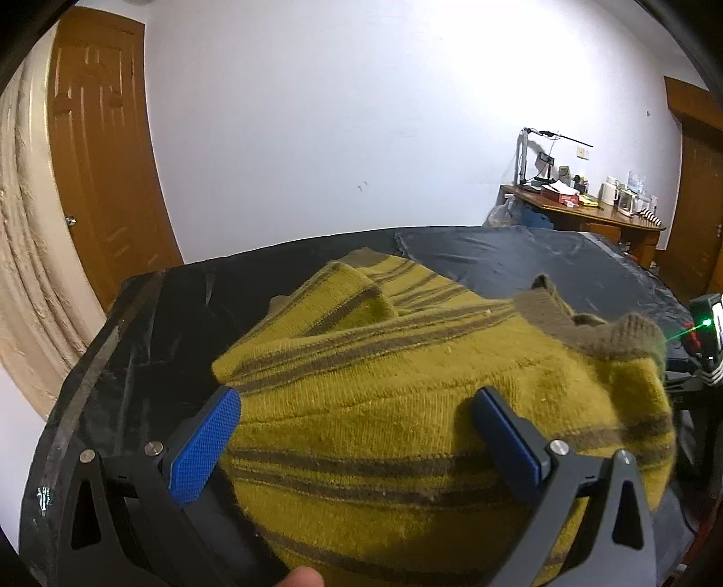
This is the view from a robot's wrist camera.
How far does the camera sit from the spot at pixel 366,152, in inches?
About 55.6 inches from the camera.
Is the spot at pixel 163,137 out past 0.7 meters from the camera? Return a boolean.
True
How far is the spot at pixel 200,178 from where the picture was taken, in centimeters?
Around 131.5 centimeters.
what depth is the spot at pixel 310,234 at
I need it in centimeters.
It's about 167.3 centimeters away.
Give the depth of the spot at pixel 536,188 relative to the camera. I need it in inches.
The spot at pixel 536,188 sits about 57.5 inches away.
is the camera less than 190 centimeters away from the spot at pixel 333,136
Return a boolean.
True
